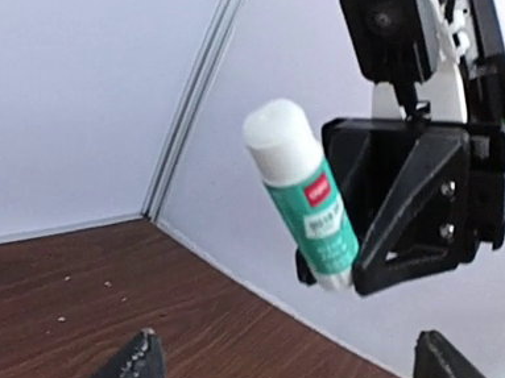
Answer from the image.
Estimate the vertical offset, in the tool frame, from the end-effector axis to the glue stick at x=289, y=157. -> Move 3.3 cm up.
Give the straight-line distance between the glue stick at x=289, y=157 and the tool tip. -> 4.9 cm, roughly.
